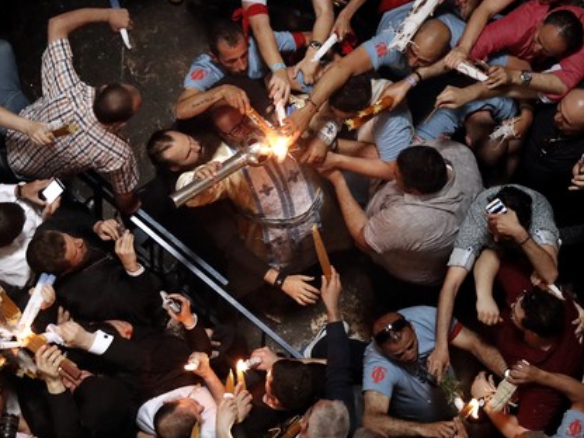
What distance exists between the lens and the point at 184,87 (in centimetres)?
534

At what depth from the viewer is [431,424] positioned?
15.2 feet

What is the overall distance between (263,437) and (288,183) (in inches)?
57.0

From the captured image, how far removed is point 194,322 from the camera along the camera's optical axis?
4725mm

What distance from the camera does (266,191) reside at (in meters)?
4.53

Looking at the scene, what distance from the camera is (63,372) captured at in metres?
4.54

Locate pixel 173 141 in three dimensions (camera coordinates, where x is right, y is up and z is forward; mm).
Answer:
(-629, 413, 4435)

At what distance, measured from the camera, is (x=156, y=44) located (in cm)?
593

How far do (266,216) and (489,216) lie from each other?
1.18m

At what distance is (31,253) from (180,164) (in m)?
0.92

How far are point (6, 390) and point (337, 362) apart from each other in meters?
1.97

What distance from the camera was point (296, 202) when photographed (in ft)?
15.1

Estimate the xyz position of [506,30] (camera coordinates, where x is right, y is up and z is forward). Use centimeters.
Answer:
(122, 108, 493)

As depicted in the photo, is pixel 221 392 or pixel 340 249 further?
pixel 340 249

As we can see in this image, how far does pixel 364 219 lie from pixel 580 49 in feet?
5.12

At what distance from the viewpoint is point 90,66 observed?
5837 mm

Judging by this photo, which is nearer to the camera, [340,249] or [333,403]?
[333,403]

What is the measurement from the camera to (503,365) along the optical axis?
4.83 m

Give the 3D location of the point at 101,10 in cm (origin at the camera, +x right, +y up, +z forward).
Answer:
(-113, 124, 498)

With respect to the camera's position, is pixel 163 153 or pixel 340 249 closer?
pixel 163 153

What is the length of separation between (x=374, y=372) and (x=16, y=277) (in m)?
2.11
